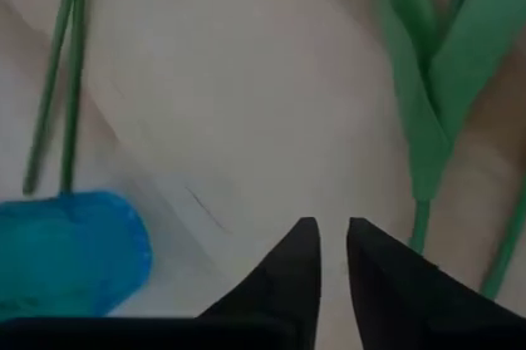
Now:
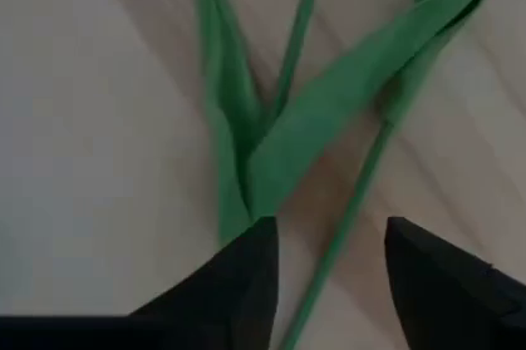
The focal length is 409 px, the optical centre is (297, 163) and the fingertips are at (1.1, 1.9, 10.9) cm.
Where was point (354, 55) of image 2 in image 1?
out of view
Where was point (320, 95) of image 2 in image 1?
out of view
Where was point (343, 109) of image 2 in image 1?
out of view
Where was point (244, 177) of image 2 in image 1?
[430, 82]
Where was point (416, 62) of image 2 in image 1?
out of view
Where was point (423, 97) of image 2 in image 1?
out of view
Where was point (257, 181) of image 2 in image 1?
[444, 79]
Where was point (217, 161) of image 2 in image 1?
[400, 76]
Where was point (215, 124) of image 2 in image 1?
[394, 39]
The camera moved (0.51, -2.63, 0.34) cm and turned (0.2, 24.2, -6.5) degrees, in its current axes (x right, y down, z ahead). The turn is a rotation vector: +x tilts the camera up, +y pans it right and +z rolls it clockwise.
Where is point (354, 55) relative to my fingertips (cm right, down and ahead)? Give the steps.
In image 1: out of view, so can't triangulate
Depth ~ 11.4 cm
Right of the camera = (x - centre x) * depth / focal length = (354 - 297) * 11.4 / 409 = 1.6 cm
Down from the camera = (y - centre y) * depth / focal length = (55 - 163) * 11.4 / 409 = -3.0 cm
Offset = (right, down, depth) - fingertips = (1.6, -3.0, 11.4) - (1.1, 1.9, 10.9) = (0.5, -4.9, 0.5) cm
Between the fingers? no
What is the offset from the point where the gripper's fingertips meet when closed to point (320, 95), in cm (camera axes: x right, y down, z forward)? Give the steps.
In image 1: out of view, so can't triangulate
Depth ~ 11.6 cm
Right of the camera = (x - centre x) * depth / focal length = (320 - 297) * 11.6 / 409 = 0.7 cm
Down from the camera = (y - centre y) * depth / focal length = (95 - 163) * 11.6 / 409 = -1.9 cm
Offset = (right, down, depth) - fingertips = (0.7, -1.9, 11.6) - (1.1, 1.9, 10.9) = (-0.4, -3.8, 0.7) cm
Between the fingers? no
